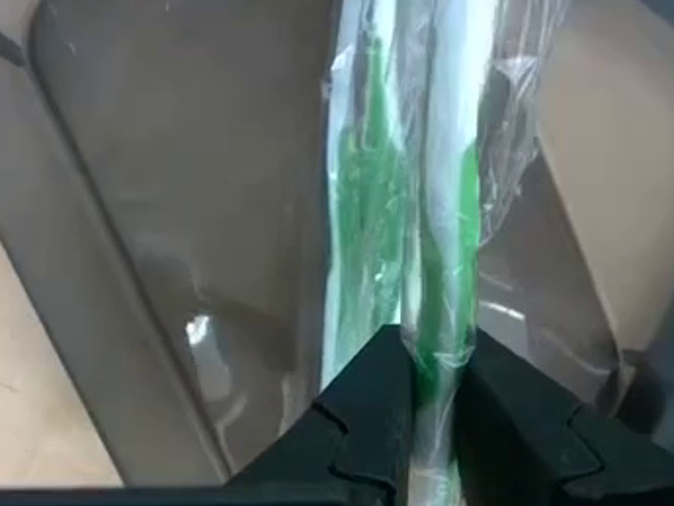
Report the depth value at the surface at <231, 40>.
That's 0.171 m.
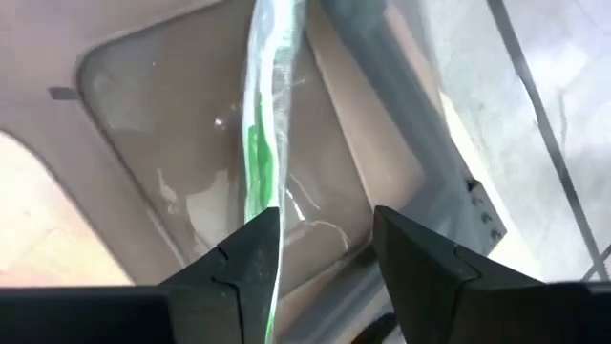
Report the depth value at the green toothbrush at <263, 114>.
That's 0.161 m.
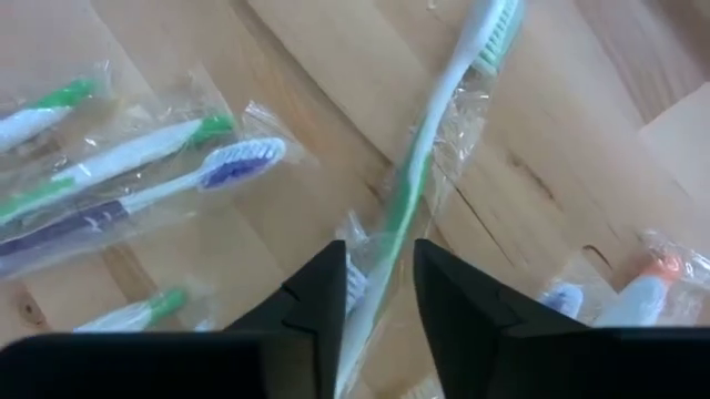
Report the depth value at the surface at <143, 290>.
That's 0.136 m.
